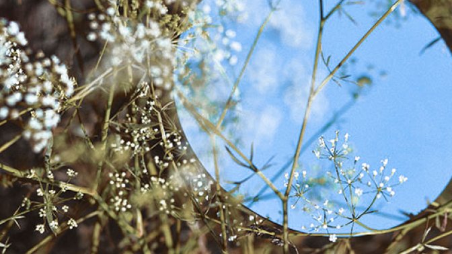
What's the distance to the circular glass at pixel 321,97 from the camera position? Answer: The camera is 40.9cm from the circular glass at pixel 321,97.
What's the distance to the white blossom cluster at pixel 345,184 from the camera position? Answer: The camera is 39.6cm from the white blossom cluster at pixel 345,184.
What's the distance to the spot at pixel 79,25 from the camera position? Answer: The camera is 46.2cm from the spot at pixel 79,25.
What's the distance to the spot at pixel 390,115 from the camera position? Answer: The camera is 41.0cm from the spot at pixel 390,115.
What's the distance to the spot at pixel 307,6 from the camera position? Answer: The camera is 41.3cm from the spot at pixel 307,6.
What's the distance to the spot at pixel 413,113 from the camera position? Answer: The camera is 41.0cm from the spot at pixel 413,113.
